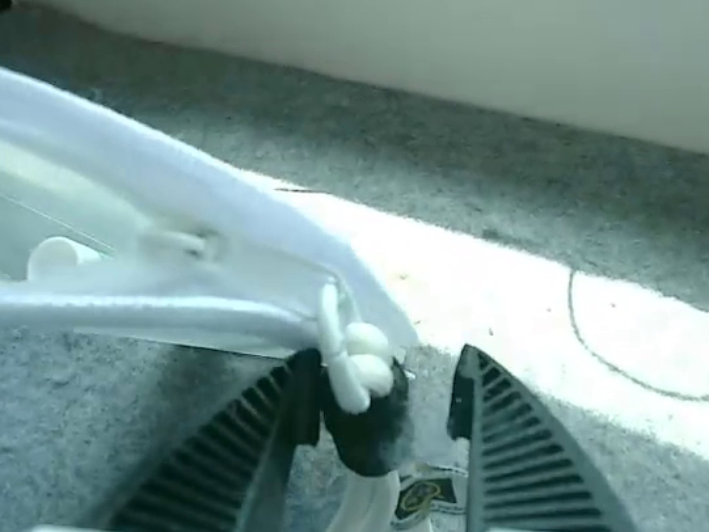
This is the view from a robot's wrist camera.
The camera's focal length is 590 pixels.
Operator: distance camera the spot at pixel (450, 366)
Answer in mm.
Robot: 286 mm
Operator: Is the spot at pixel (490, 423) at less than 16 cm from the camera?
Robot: yes
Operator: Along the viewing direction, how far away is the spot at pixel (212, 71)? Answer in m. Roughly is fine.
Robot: 0.52 m
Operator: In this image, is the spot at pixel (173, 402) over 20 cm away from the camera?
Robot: yes
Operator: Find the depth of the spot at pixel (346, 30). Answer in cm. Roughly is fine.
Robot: 47 cm
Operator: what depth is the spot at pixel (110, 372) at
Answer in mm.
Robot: 295 mm
